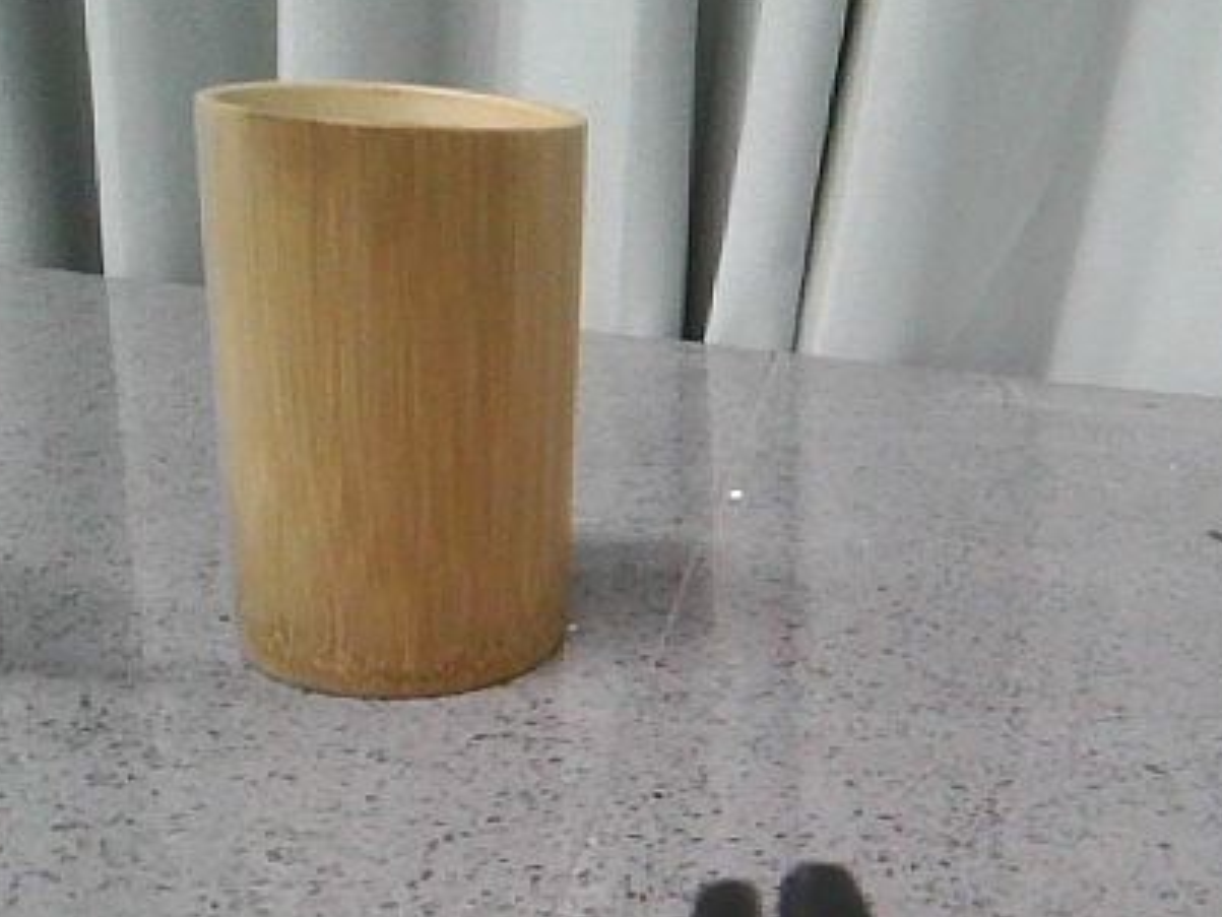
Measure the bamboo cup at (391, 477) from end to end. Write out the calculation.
Real size: about 14.7 cm
Edge pixels: (391, 83), (391, 696)
Size in the image = 696 - 83 = 613 px
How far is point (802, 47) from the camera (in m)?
0.631
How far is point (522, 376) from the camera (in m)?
0.331
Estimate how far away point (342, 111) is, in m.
0.358
